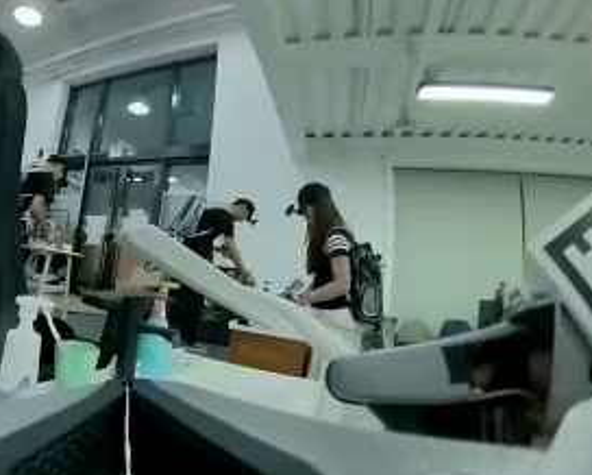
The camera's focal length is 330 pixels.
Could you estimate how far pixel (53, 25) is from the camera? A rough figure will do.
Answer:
Approximately 381cm.
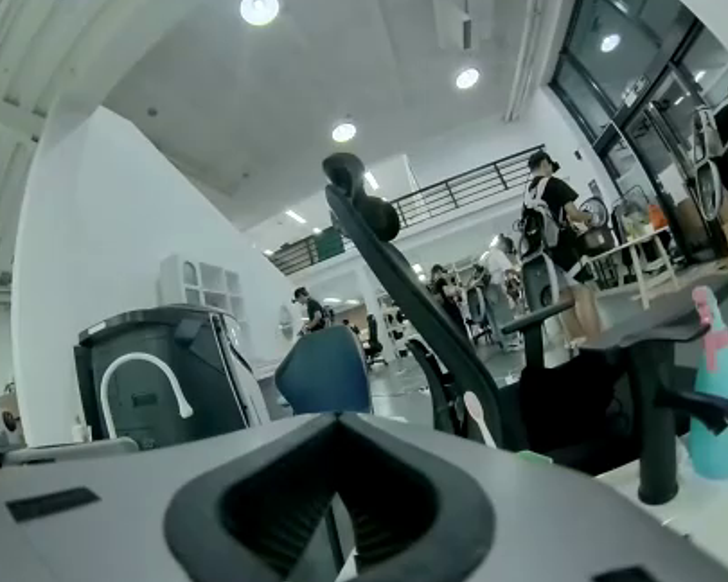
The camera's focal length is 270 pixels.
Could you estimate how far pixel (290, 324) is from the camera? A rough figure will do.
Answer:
Approximately 392cm.
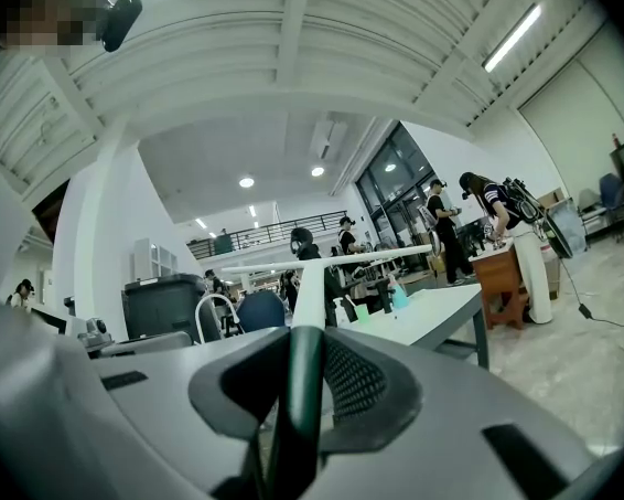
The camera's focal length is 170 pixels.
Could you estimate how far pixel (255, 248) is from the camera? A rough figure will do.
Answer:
Approximately 588cm.
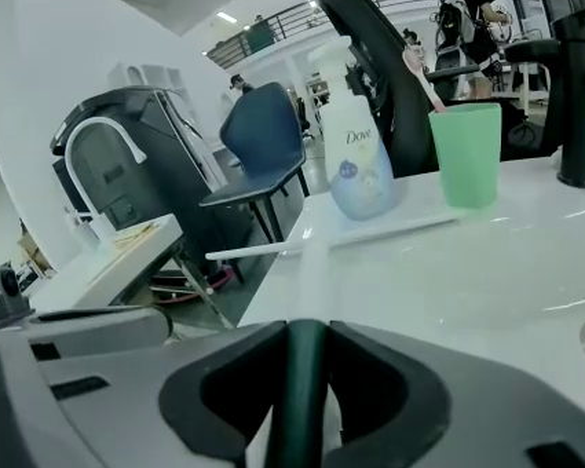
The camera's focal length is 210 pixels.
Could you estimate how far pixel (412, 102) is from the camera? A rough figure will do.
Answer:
Approximately 26cm.
